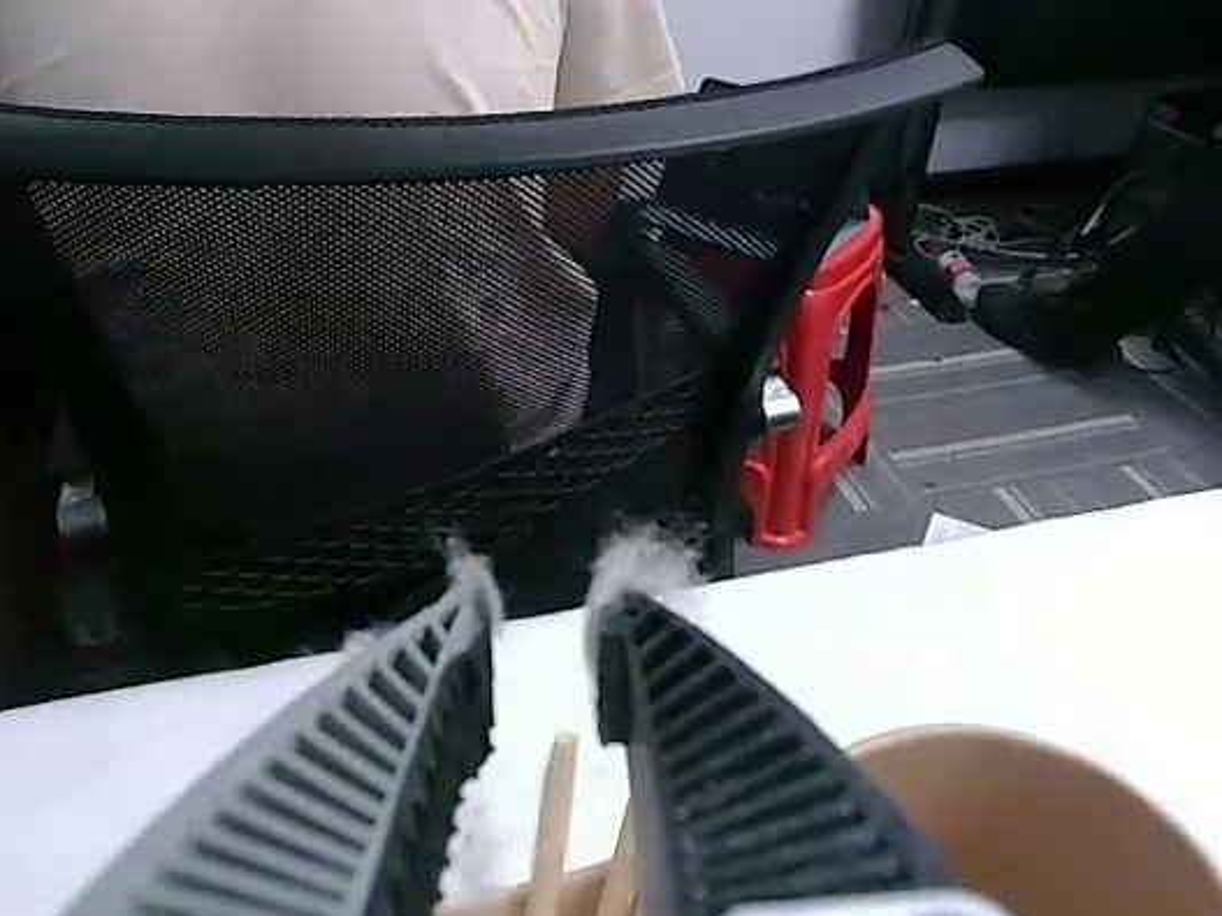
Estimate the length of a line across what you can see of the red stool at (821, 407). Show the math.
Physical size ~ 38.9 cm
Endpoints: (779, 547), (880, 214)
Apparent size = sqrt((880 - 779)**2 + (547 - 214)**2) = 348 px
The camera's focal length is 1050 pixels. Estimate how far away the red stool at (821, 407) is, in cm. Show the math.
Distance from the camera = focal length * physical size / apparent size = 1050 * 38.9 / 348 = 117.4 cm
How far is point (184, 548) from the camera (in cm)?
61.1
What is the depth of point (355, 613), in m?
0.67
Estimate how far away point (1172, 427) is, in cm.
137.9
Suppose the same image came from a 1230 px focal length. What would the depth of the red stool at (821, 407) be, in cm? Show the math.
Distance from the camera = focal length * physical size / apparent size = 1230 * 38.9 / 348 = 137.5 cm
